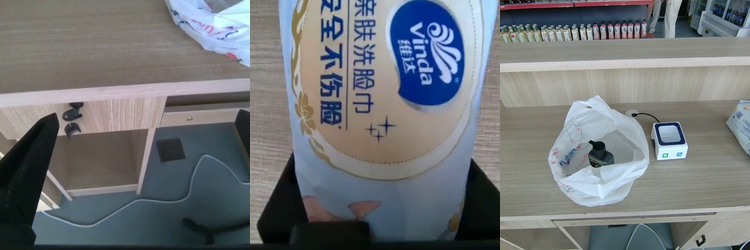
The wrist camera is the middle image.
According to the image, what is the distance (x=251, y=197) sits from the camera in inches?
6.39

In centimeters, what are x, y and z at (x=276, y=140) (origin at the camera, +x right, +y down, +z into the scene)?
(-7.1, 1.1, 15.8)

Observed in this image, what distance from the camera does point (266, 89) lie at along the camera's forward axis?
0.155 metres

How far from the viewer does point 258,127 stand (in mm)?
157

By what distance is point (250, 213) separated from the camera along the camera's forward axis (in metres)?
0.164

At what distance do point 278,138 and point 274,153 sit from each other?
1.2cm

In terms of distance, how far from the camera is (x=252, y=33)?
0.152 meters

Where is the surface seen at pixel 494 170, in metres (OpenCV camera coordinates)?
(0.078, 0.030, 0.159)

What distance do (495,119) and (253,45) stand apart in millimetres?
172

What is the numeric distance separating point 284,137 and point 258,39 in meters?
0.071

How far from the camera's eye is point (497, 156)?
0.158 metres

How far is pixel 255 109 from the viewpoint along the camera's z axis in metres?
0.156

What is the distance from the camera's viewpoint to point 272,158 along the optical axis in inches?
6.27

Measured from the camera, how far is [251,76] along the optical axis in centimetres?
15.4

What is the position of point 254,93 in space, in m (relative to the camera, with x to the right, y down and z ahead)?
(-0.086, -0.023, 0.155)
